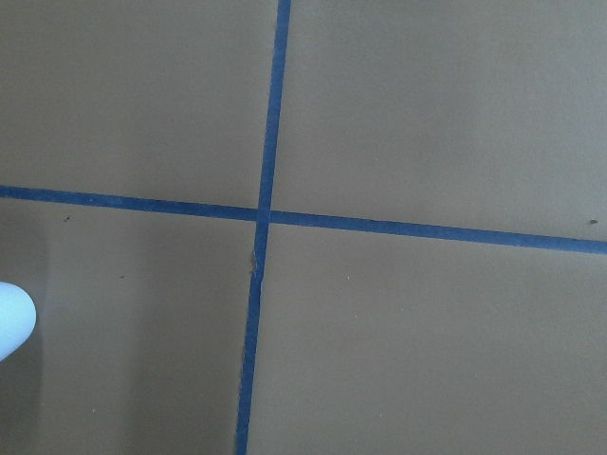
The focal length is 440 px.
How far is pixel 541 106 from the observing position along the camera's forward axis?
1.135ft

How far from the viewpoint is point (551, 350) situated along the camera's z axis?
0.347m

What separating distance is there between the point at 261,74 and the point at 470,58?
16.7 centimetres

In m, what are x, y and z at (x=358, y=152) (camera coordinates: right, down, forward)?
(0.043, -0.059, 0.349)

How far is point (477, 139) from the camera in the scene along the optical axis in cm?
34.7

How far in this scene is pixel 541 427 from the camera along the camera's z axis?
0.347 m

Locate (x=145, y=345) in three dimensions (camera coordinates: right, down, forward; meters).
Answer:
(-0.129, 0.097, 0.355)

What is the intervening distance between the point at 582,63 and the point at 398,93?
5.79 inches

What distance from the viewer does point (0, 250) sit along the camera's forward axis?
0.357m

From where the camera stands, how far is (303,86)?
1.148 ft

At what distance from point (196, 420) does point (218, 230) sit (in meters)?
0.154

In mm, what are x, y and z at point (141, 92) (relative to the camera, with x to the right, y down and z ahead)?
(-131, -108, 353)

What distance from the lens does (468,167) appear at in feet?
1.140

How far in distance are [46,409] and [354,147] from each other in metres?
0.329

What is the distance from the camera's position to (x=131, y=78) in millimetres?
353

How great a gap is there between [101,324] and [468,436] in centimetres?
30.8

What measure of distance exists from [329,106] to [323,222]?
3.64 inches

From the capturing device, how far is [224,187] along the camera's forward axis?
352 millimetres
